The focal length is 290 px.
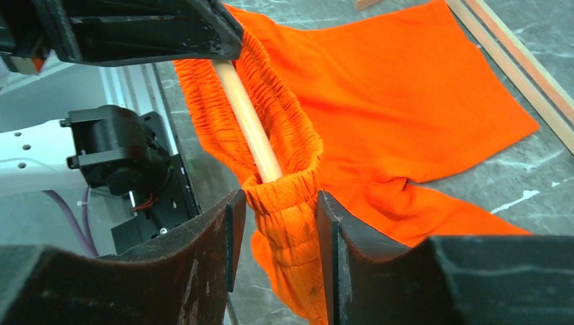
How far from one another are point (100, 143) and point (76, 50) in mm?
199

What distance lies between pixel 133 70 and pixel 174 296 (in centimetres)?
53.5

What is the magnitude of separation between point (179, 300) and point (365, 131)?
392 mm

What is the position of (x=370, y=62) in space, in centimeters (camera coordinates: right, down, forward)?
(12.2, -15.4, 45.6)

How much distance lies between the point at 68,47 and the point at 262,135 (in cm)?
9.7

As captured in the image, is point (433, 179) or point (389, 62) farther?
point (389, 62)

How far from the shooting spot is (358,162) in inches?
16.15

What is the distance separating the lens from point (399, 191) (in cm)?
38.6

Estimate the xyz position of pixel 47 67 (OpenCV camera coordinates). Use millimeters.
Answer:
(-435, -167, 516)

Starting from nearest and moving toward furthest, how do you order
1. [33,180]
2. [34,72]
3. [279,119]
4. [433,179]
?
[34,72] → [279,119] → [33,180] → [433,179]

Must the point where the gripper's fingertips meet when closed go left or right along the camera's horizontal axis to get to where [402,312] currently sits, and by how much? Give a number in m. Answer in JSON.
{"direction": "right", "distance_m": 0.022}

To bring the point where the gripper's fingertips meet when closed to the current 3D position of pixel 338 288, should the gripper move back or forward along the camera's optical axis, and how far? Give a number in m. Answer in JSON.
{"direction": "back", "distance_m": 0.067}

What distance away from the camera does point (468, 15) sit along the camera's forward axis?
1.489ft

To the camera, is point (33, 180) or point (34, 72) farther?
point (33, 180)

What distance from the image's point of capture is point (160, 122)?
1.498 feet

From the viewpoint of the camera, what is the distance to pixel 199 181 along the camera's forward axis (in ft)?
1.424

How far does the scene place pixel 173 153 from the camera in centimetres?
44.7

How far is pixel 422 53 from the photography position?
1.489 feet

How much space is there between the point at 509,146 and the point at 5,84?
828 millimetres

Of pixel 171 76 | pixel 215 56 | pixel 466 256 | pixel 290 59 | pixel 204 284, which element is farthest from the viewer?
pixel 171 76

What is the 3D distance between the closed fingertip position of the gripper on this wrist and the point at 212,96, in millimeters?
101

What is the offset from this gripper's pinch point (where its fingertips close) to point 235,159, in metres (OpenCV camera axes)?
(-0.031, -0.020, 0.041)

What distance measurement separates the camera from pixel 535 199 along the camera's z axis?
38.4cm

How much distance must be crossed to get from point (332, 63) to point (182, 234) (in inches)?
16.28

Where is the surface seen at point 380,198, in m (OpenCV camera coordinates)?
(0.115, 0.048, 0.386)

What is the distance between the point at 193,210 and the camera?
41.7 centimetres
